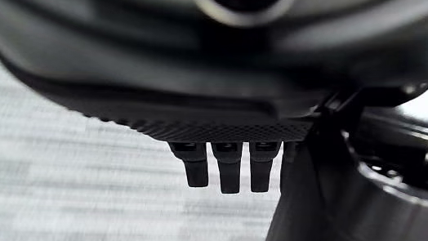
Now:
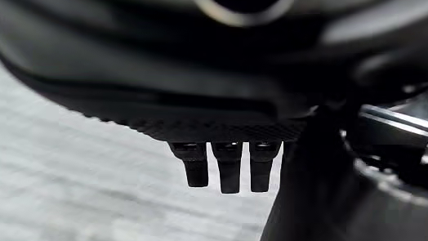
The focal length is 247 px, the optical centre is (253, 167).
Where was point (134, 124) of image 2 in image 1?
on the gripper
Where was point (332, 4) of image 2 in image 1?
on the gripper
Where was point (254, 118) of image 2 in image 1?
on the gripper
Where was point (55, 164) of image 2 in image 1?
hidden
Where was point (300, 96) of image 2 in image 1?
on the gripper
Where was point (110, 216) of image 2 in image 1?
hidden
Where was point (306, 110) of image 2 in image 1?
on the gripper
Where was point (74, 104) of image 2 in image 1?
on the gripper
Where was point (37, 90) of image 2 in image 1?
on the gripper
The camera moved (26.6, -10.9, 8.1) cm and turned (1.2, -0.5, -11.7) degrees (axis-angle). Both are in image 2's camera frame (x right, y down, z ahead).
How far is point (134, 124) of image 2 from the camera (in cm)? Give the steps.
In image 1: it moves with the camera, so can't triangulate
Depth by eye ≈ 7.6 cm
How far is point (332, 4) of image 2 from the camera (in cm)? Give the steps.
In image 1: it moves with the camera, so can't triangulate
Depth by eye ≈ 4.5 cm
